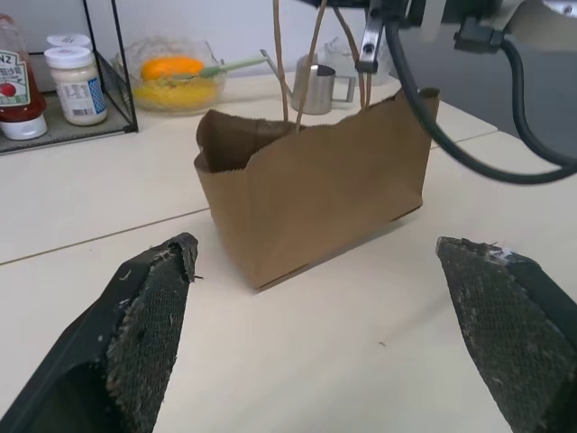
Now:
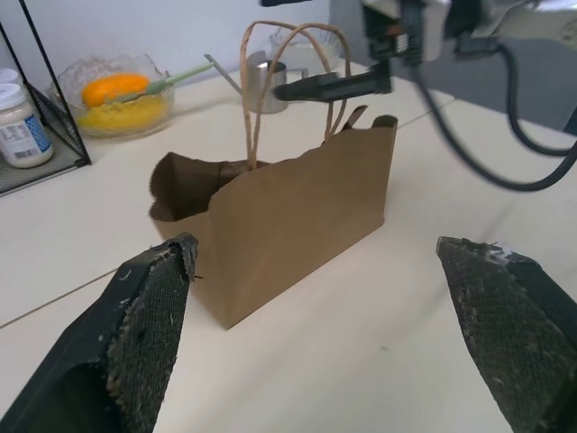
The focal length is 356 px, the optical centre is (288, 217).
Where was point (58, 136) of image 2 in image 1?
[112, 103]
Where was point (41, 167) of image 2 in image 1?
[94, 127]
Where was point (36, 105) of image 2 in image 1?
[99, 71]
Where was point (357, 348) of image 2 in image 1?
[357, 334]
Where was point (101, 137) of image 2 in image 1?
[151, 110]
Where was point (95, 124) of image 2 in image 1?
[148, 96]
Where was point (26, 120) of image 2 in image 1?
[89, 81]
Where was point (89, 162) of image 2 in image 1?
[136, 130]
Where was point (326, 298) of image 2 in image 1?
[336, 284]
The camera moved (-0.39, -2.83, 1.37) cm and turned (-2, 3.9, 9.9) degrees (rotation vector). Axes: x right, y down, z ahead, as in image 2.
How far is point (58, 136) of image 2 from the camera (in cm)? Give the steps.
In image 1: (112, 103)
Lens distortion: small
With the camera's turn undone = (112, 103) rotated by (2, -3.9, -9.9) degrees = (59, 120)
Shift in y = 120 − 136 = -16 px
Pixels from centre = 120 − 217 = -97 px
Depth = (focal length × move down − pixels from centre × move ahead) ÷ shift = (356 × (-2.83) − (-97) × 1.37) ÷ (-16) = (-1007.48 − (-132.89)) ÷ (-16) = -874.59 ÷ (-16) = 54.7 cm
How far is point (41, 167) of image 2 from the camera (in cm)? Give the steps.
In image 1: (94, 127)
Lens distortion: small
With the camera's turn undone = (94, 127) rotated by (2, -3.9, -9.9) degrees = (45, 148)
Shift in y = 148 − 167 = -19 px
Pixels from centre = 148 − 217 = -69 px
Depth = (focal length × move down − pixels from centre × move ahead) ÷ shift = (356 × (-2.83) − (-69) × 1.37) ÷ (-19) = (-1007.48 − (-94.53)) ÷ (-19) = -912.95 ÷ (-19) = 48.1 cm
